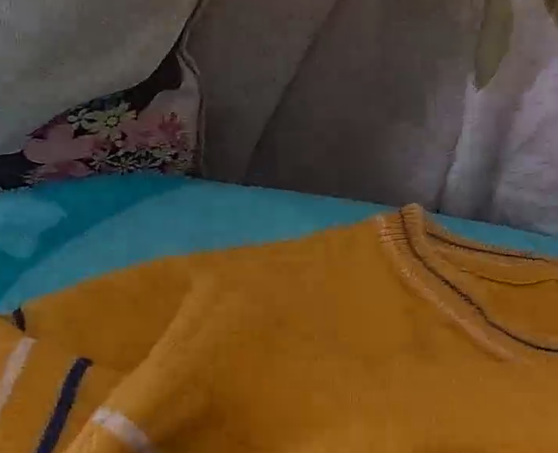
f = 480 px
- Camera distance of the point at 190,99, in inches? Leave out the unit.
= 9.6
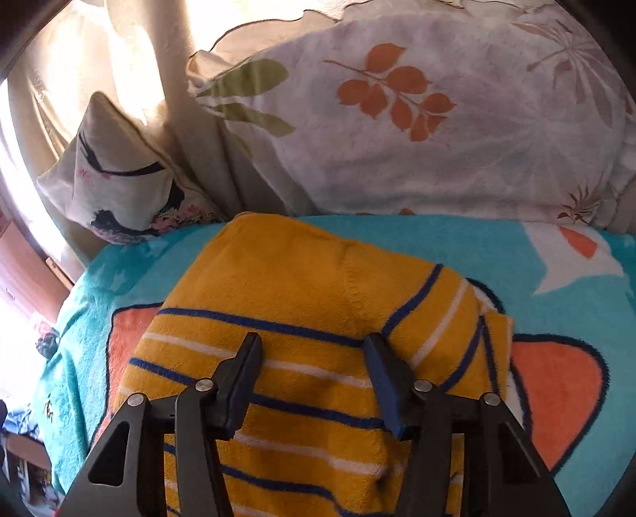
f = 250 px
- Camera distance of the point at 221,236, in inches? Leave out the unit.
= 8.1
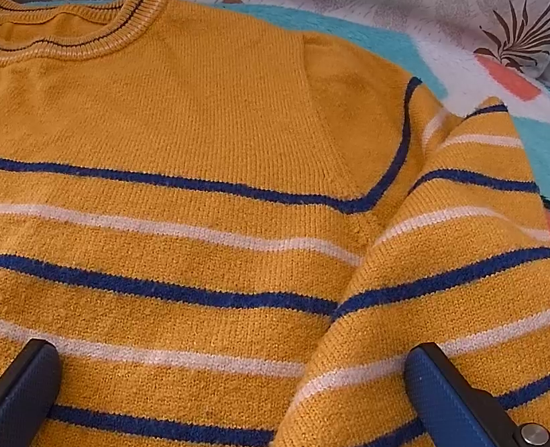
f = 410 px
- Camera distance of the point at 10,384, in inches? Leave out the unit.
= 3.0
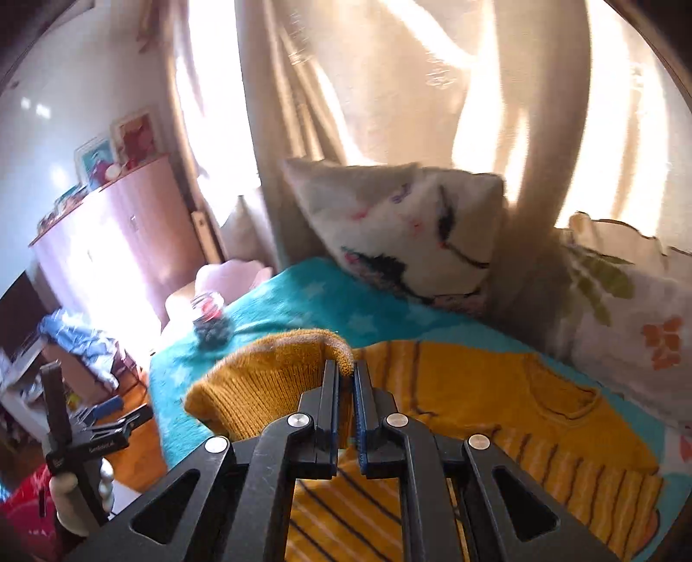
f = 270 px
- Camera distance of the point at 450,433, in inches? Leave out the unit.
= 10.2
